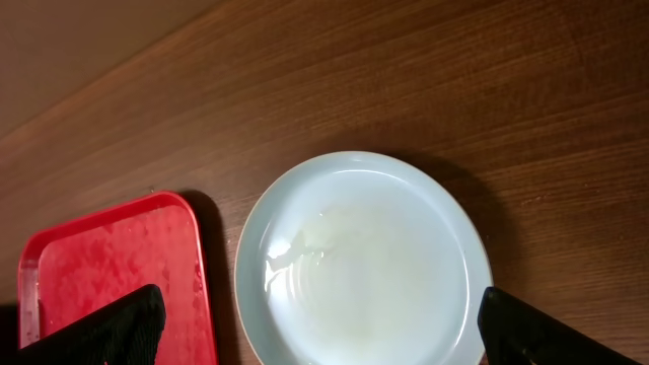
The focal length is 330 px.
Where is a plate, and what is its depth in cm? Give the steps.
Pixel: (363, 275)
Edge pixels: (236, 258), (486, 258)
Apparent size = 486 − 236 = 250 px
True size ≈ 18.2 cm
Depth = focal length × true size ÷ apparent size = 330 × 18.2 ÷ 250 = 24.0 cm
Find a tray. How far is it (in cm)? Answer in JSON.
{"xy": [127, 247], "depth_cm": 35.2}
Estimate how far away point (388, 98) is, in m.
0.261
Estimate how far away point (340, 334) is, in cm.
25.1
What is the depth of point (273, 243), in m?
0.273
